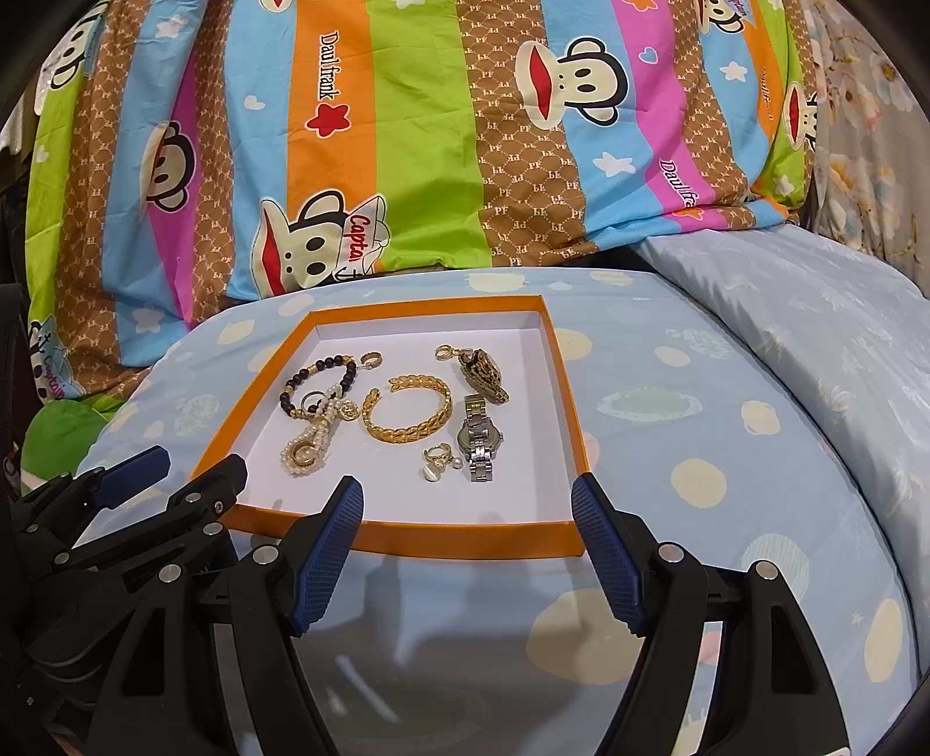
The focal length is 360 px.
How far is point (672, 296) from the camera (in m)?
0.347
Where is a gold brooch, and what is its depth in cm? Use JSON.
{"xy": [482, 373], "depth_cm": 24.1}
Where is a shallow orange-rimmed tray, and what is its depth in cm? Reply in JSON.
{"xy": [466, 542], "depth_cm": 14.4}
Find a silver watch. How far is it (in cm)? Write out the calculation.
Position in the image: (478, 438)
Endpoints: (458, 434), (500, 442)
Span in the image = √((500 - 458)² + (442 - 434)²) = 43 px
Actual span ≈ 2.5 cm
Distance = focal length × actual span / span in the image = 360 × 2.5 / 43 = 20.9 cm
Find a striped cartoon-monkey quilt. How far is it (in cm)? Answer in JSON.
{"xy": [406, 146], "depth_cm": 42.6}
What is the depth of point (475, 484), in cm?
18.5
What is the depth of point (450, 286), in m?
0.390
